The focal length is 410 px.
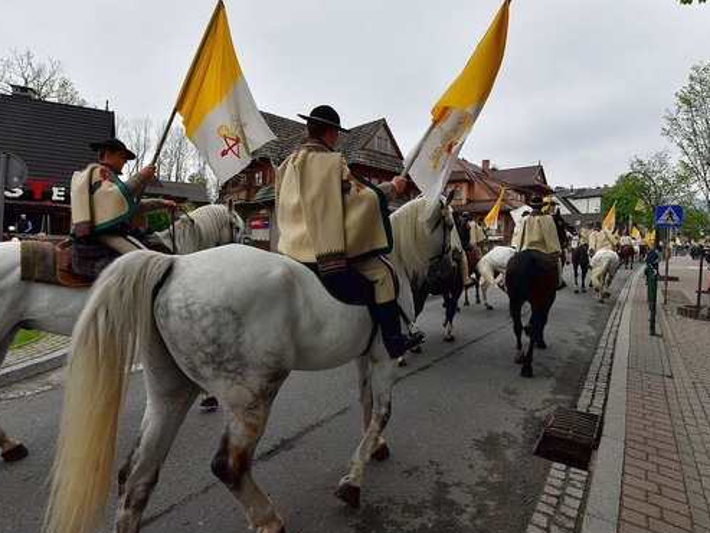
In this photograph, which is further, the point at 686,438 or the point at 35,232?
the point at 35,232

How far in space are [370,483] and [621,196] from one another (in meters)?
52.8

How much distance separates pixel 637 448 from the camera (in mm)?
3420

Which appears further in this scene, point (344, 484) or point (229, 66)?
point (229, 66)

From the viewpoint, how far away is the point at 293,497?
9.44 ft

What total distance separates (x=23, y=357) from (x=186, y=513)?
4162 millimetres

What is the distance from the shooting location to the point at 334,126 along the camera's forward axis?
2.58m

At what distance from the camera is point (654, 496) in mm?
2767

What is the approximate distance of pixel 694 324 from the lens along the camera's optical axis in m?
9.10

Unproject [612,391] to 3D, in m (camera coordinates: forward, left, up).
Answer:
(4.74, -2.99, -1.43)

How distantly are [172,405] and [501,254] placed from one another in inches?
399

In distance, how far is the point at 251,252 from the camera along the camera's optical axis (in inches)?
87.2

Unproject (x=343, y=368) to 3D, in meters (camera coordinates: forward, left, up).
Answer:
(5.71, 0.14, -1.37)

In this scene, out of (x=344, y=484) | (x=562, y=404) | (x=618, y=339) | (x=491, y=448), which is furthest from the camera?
(x=618, y=339)

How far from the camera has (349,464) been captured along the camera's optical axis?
123 inches

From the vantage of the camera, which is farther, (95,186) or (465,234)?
(465,234)

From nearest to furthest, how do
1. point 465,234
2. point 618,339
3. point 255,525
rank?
point 255,525, point 465,234, point 618,339

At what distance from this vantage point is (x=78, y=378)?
77.1 inches

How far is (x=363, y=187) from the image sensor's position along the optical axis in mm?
2506

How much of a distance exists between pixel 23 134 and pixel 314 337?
2726 cm

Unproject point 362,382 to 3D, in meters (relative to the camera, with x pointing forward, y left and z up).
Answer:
(3.32, -0.07, -0.91)

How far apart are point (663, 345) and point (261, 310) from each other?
7.67 metres

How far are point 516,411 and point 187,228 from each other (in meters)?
3.94
